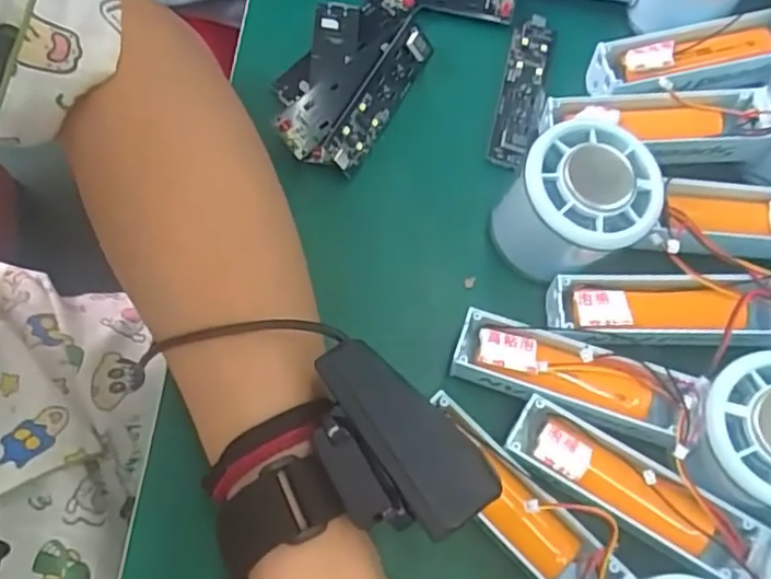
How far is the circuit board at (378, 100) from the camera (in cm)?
33.8
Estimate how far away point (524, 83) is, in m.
0.339
